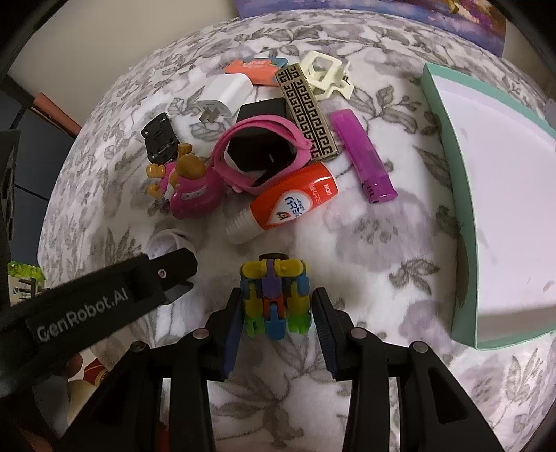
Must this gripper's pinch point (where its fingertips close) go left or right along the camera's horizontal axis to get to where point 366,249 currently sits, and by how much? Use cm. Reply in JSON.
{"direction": "right", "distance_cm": 5.3}

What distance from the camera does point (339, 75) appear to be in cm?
13.4

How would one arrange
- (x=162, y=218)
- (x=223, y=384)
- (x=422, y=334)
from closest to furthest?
(x=422, y=334), (x=223, y=384), (x=162, y=218)

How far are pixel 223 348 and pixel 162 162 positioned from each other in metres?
0.165

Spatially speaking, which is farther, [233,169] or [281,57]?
[281,57]

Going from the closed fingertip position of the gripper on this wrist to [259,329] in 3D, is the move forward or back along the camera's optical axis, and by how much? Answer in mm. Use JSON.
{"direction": "back", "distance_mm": 20}

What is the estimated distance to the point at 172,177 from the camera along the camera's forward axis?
12.7cm

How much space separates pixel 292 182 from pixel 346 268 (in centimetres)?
6.0

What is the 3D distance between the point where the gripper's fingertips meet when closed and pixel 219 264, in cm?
4.7

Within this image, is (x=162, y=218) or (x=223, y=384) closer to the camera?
(x=223, y=384)

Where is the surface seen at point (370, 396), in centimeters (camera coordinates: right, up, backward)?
(2.8, -4.6, -4.5)

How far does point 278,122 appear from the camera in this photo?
116 millimetres

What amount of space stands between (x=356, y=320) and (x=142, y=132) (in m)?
0.259

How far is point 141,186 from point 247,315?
0.182m

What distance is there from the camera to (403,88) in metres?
0.139

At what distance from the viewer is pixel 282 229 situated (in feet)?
0.455

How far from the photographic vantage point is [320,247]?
0.130 meters

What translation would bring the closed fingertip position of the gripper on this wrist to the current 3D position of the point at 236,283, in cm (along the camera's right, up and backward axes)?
(-2.8, 0.7, -0.9)

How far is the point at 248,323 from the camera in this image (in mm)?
108

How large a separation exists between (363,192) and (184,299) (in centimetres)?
14.8

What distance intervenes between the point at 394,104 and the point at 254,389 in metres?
0.249

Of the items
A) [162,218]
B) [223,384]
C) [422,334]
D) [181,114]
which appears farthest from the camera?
[181,114]

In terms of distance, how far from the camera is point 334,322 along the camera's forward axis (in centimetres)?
8.5

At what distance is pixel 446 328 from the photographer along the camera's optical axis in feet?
0.314

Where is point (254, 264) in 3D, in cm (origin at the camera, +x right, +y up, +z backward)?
(-1.2, -1.3, -11.0)

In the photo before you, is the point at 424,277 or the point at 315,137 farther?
the point at 315,137

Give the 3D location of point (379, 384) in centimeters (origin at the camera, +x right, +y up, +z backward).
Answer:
(3.2, -4.5, -5.0)
